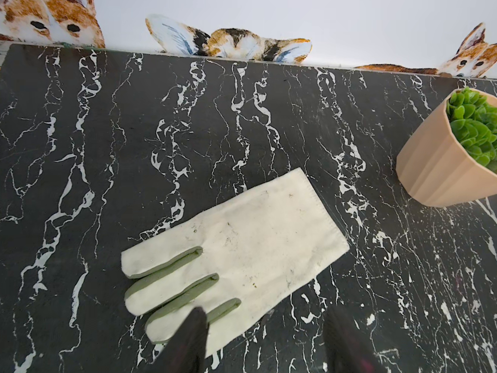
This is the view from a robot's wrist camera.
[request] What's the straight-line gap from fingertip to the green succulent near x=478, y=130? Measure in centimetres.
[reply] 35.0
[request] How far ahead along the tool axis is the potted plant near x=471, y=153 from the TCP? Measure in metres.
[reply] 0.223
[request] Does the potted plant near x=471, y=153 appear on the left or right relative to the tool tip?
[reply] right
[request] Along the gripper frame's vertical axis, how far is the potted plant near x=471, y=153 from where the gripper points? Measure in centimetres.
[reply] 2.4 down
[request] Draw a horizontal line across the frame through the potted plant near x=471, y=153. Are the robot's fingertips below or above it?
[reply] below
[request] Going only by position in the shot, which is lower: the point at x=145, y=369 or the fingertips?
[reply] the point at x=145, y=369
